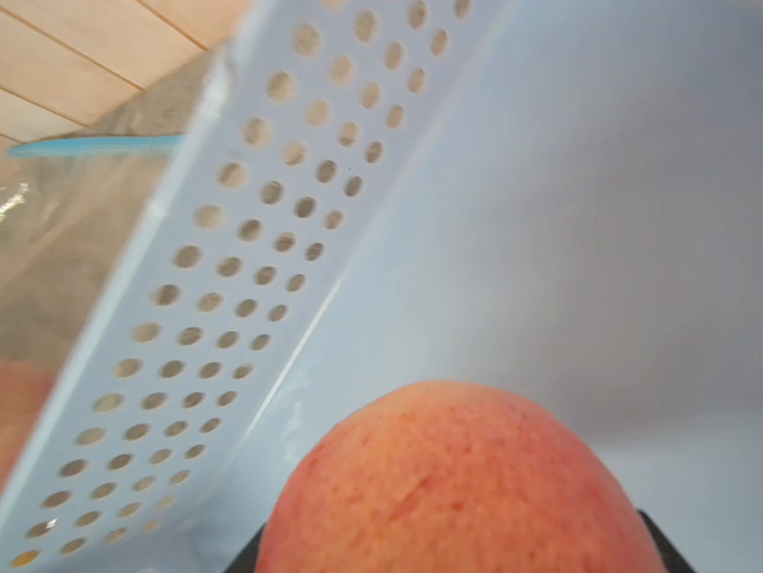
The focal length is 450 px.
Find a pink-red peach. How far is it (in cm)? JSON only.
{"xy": [462, 566], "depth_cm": 6.1}
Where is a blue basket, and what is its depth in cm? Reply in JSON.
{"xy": [742, 219], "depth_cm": 12.5}
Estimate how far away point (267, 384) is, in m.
0.20
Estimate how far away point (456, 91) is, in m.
0.17
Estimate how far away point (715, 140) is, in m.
0.13
